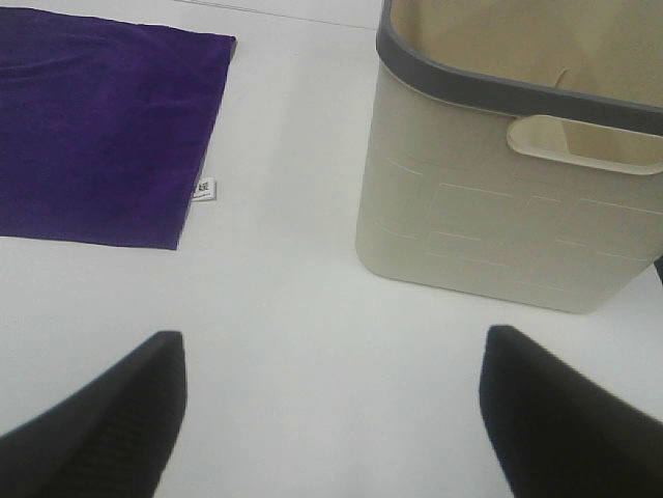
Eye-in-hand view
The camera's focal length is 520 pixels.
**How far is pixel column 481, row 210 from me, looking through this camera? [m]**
Looks like 0.324 metres.

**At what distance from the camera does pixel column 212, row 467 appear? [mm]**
About 314 millimetres from the camera.

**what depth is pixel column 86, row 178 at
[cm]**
44.9 centimetres or so.

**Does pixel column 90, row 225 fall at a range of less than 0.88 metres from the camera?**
Yes.

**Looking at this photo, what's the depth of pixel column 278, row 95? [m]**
Pixel column 278, row 95 sits about 0.555 metres away.

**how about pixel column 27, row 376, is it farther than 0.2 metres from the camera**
Yes.

